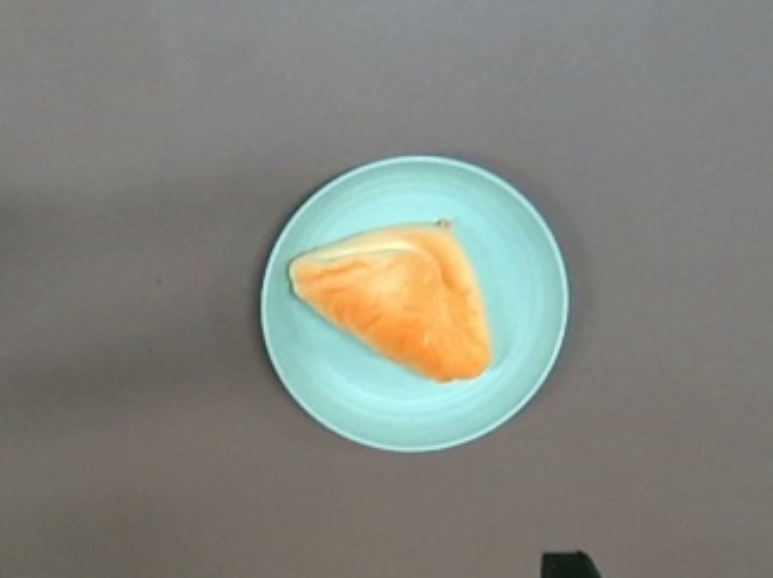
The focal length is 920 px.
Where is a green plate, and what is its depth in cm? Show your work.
Location: (356, 392)
Endpoints: (262, 304), (567, 304)
Apparent span = 567 - 262 = 305 px
True span ≈ 20.0 cm
Depth = focal length * true span / apparent span = 920 * 20.0 / 305 = 60.3 cm
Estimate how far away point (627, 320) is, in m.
0.620
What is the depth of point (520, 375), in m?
0.612
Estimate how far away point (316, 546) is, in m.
0.649
